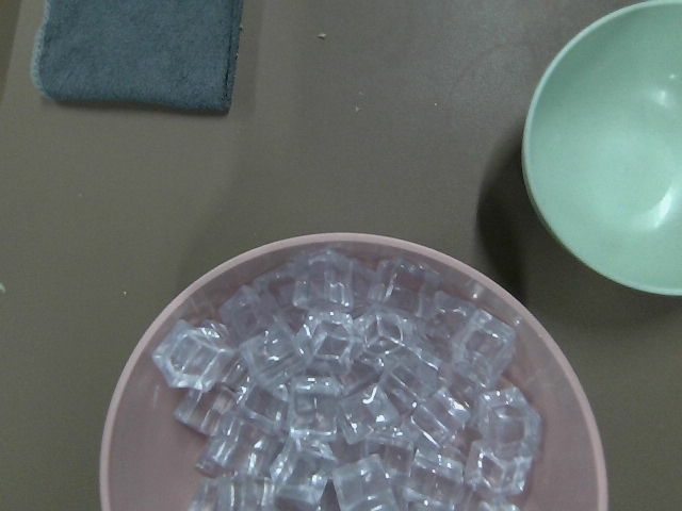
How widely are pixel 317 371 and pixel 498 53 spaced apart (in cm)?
20.9

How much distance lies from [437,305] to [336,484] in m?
0.10

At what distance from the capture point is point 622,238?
27.1cm

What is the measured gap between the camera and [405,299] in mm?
222

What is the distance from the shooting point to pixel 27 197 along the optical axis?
31.5 centimetres

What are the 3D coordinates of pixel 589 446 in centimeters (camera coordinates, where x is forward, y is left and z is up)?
(18.6, -9.3, -7.3)

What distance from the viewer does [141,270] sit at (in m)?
0.31

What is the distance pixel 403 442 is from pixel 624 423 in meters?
0.14

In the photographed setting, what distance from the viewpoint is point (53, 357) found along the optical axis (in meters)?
0.31

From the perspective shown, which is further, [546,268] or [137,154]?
[137,154]

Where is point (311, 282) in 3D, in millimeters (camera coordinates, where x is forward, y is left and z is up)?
(217, 13, -13)

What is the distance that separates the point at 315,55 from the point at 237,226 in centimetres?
11.4

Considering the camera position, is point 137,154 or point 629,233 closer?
point 629,233

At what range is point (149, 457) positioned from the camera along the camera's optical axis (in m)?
0.22

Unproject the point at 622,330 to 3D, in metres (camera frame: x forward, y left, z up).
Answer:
(0.277, -0.158, -0.043)

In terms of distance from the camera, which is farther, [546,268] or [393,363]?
[546,268]

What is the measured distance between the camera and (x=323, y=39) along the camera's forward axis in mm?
299

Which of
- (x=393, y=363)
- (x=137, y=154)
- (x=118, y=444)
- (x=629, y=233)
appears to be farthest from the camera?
(x=137, y=154)

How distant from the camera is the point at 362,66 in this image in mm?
296

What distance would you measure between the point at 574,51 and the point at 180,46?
219mm

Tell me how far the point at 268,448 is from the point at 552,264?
185 mm

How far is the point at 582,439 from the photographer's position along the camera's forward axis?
19.0cm

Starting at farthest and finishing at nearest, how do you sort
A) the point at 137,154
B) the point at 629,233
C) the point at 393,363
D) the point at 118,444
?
the point at 137,154 > the point at 629,233 > the point at 393,363 > the point at 118,444
